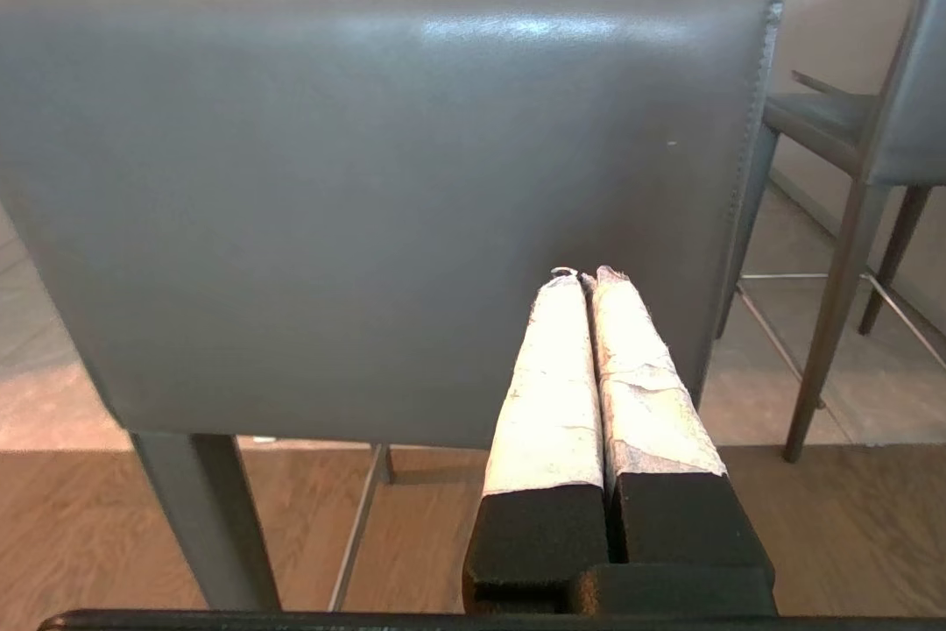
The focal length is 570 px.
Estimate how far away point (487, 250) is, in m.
0.274
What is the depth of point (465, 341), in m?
0.307
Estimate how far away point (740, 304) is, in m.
1.555
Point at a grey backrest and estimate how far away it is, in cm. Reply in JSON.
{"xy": [306, 176], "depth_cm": 25.8}
